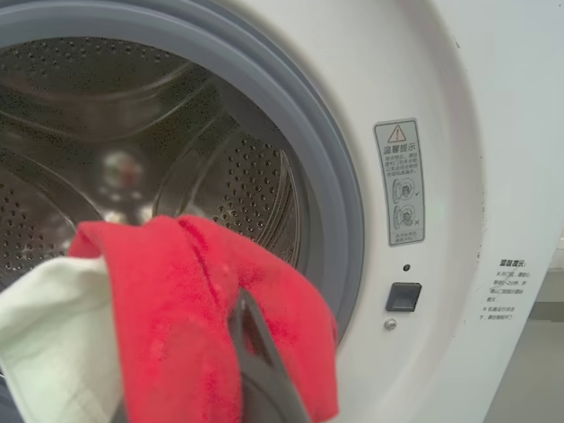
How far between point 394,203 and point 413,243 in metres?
0.035

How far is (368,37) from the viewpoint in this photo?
0.811 ft

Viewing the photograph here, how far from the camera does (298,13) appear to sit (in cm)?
23.2

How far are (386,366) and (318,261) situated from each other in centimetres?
10.7

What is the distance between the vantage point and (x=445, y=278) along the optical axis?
0.321 metres

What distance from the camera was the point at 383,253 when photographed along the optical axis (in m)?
0.305

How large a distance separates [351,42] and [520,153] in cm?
12.6

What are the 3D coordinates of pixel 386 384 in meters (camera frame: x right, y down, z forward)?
(0.079, 0.133, 0.344)

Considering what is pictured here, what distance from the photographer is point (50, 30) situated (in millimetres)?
195

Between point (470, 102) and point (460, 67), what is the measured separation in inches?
0.84

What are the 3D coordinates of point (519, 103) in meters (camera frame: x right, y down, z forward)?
(0.135, -0.062, 0.276)

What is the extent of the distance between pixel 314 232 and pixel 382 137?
7.2cm

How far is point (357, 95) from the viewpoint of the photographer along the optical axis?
10.21 inches

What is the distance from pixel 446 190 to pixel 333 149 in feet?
0.279

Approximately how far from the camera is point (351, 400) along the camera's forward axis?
0.341 m

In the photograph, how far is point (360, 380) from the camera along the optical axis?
337 mm

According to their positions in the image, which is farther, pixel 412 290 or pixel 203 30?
pixel 412 290

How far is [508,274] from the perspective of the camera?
31.9 centimetres

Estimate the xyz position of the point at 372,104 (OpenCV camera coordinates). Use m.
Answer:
(0.051, -0.061, 0.264)

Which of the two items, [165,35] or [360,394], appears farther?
[360,394]
